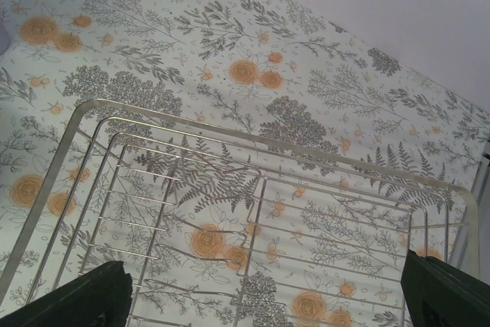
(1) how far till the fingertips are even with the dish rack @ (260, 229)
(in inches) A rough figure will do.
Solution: 9 in
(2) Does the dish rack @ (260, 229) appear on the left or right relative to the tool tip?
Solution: left
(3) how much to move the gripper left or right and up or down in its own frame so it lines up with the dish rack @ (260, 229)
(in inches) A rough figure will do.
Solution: left: 1 in / down: 6 in
